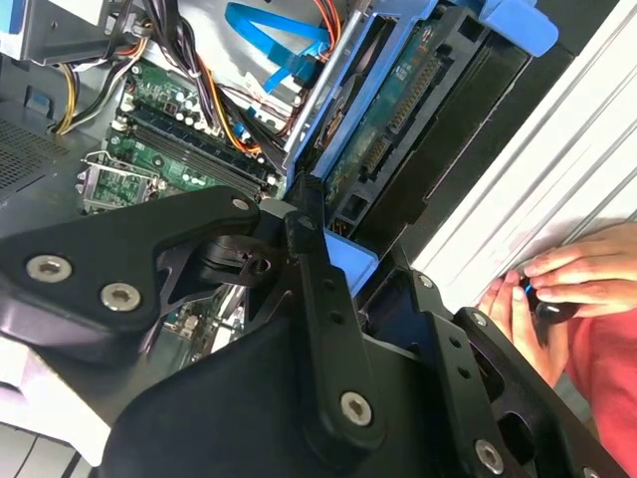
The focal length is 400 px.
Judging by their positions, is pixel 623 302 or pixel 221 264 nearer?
pixel 221 264

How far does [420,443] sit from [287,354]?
30 millimetres

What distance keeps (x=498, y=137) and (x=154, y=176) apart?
1.036 feet

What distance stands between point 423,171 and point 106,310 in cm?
9.8

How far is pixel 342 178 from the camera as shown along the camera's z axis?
0.468 ft

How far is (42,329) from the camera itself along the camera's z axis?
0.06 m

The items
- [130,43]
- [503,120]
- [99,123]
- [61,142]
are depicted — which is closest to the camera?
[503,120]

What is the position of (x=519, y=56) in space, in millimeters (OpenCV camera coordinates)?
(56, -50, 108)

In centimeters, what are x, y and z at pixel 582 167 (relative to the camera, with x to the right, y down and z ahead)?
(27.3, -7.0, 40.1)

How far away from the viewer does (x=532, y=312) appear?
0.44 meters

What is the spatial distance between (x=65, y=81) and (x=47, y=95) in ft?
0.08

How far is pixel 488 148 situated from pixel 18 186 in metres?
0.32

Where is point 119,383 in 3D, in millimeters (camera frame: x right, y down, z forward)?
(-33, 25, 66)

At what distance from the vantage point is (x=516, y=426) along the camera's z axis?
0.10 meters

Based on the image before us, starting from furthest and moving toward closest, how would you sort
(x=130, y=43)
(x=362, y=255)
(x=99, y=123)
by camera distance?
(x=99, y=123), (x=130, y=43), (x=362, y=255)

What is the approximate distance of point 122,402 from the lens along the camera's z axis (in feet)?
0.21

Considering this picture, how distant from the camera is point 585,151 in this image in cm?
39.3

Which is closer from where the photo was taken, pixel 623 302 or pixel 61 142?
pixel 61 142

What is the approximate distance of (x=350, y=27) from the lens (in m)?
0.21

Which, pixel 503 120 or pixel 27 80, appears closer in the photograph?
pixel 503 120

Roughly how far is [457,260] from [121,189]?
0.38 metres

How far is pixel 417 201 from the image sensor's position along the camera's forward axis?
13.1 centimetres

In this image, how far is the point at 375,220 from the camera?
136 mm
